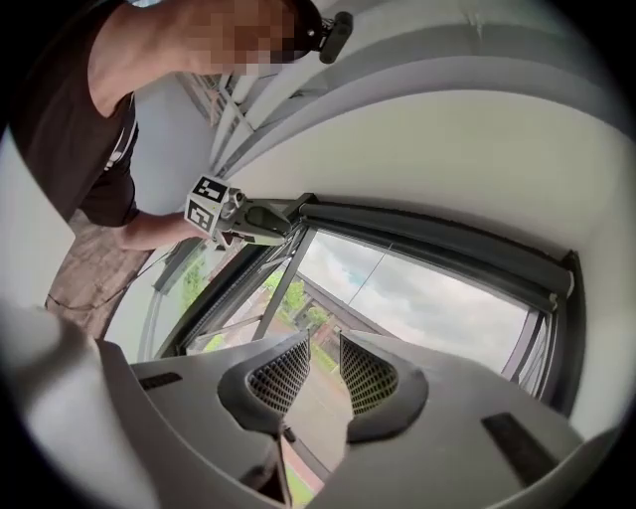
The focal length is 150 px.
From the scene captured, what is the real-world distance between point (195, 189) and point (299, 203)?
0.39m

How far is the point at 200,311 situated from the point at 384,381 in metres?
0.63

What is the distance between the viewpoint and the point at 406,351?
2.46 inches

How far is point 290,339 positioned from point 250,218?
258 mm

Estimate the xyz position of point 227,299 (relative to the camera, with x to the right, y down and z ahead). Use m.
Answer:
(-0.338, 0.157, 0.479)

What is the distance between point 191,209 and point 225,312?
0.43 metres

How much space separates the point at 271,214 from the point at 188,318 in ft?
1.73

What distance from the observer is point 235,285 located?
0.49 meters

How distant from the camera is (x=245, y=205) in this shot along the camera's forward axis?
276 millimetres

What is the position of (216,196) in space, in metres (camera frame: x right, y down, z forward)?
(-0.191, -0.110, 0.231)

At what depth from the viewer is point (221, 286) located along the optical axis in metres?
0.48

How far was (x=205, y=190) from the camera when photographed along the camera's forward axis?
0.742ft

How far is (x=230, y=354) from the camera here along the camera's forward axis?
0.203 feet

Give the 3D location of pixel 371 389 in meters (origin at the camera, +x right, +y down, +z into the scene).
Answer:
(0.029, 0.078, 0.068)

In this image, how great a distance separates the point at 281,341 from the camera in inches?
3.44

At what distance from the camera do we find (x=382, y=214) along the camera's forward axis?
1.216 feet

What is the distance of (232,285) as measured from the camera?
0.48 m
